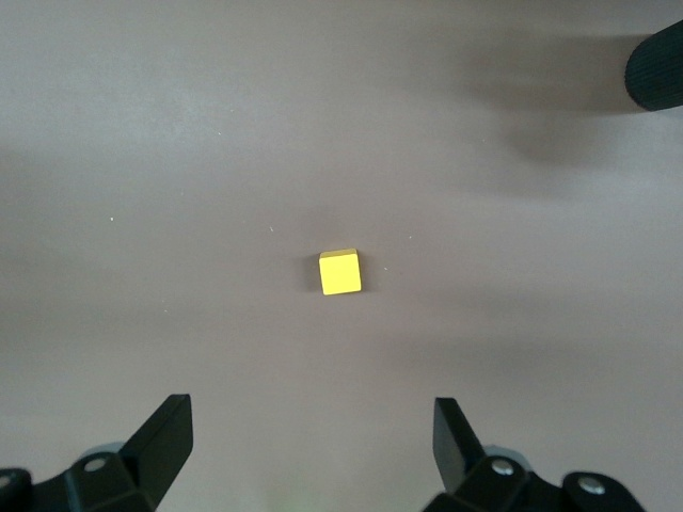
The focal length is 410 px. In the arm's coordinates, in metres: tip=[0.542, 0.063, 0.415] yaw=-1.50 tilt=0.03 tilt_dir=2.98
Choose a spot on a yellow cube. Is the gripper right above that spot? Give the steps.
Yellow cube: pixel (339, 271)
Spot straight below the gripper: (335, 262)
Error right in the picture ≈ 0.006 m
Error up in the picture ≈ -0.012 m
Picture right, in the arm's axes = (cos(yaw), sin(yaw)) = (cos(-1.50), sin(-1.50)) = (0.071, -0.997)
Picture up, in the arm's axes = (-sin(yaw), cos(yaw)) = (0.997, 0.071)
Move = error right * picture right + error up * picture up = 0.006 * (0.071, -0.997) + (-0.012) * (0.997, 0.071) = (-0.012, -0.007) m
Goal = tip + move = (0.542, 0.063) + (-0.012, -0.007) = (0.530, 0.056) m
Distance to move = sqrt((-0.012)^2 + (-0.007)^2) = 0.014 m
Lined up (within 0.02 m)? 0.014 < 0.02, so yes
